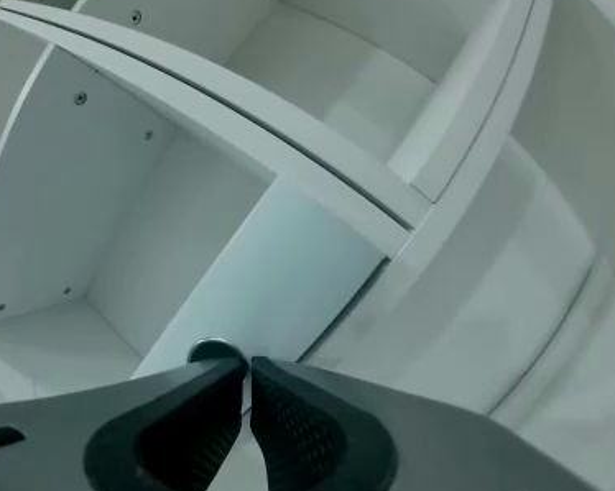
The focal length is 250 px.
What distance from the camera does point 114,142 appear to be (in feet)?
0.77

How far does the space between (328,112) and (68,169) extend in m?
0.35

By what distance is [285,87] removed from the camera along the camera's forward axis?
1.086ft

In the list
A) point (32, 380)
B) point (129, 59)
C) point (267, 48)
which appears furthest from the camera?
point (267, 48)

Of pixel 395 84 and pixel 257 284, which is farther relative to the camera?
pixel 395 84

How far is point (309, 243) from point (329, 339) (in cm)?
5.3

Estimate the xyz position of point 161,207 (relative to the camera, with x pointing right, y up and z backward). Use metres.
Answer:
(-0.228, 0.061, -0.346)

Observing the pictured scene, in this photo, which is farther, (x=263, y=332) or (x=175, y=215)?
(x=175, y=215)

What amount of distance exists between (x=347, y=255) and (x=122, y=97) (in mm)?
298

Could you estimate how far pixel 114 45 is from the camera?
103 mm

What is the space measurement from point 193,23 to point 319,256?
0.33 m

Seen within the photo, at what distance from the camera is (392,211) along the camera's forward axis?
0.11 metres

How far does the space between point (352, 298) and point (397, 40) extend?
37.5 cm

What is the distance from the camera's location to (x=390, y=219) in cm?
11.0

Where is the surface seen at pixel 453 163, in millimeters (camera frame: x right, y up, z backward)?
(68, 37, -109)

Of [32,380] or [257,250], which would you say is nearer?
[257,250]

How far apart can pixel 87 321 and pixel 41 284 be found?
11.8 centimetres

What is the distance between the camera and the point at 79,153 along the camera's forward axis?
0.649 ft

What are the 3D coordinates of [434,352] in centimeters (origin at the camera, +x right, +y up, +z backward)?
(20.3, -16.3, -36.9)

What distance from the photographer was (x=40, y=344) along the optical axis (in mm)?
221

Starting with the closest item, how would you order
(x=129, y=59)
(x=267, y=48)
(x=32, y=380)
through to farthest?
1. (x=129, y=59)
2. (x=32, y=380)
3. (x=267, y=48)

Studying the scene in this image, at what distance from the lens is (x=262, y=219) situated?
0.11m

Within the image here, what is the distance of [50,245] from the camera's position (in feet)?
0.73
